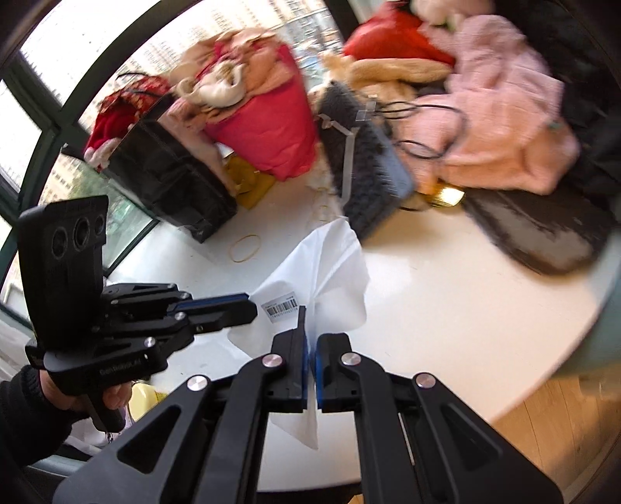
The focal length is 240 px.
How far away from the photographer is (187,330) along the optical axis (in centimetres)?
12.5

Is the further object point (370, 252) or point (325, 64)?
point (325, 64)

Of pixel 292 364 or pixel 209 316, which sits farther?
pixel 209 316

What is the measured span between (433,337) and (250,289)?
27.8 centimetres

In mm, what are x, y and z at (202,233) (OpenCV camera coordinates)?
(-239, -53, 498)

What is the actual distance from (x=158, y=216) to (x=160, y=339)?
0.437 meters

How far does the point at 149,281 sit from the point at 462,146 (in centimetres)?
75.5

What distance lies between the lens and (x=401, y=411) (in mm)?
65

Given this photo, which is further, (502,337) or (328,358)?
(502,337)

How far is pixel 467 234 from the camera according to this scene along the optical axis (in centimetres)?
25.8

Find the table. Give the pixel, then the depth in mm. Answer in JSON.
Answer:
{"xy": [446, 302], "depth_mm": 234}

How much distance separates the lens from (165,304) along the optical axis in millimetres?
154

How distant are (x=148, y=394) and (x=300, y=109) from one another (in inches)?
22.53

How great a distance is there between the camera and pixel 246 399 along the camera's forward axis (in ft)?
0.199

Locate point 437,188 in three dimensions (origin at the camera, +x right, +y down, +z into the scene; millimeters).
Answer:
(182, -95, 287)

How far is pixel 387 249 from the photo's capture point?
11.98 inches

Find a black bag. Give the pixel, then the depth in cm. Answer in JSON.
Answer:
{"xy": [167, 182], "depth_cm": 39.7}

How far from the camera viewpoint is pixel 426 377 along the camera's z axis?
2.58 inches

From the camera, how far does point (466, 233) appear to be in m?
0.260

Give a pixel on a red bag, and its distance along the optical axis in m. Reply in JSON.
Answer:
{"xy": [272, 124], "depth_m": 0.368}
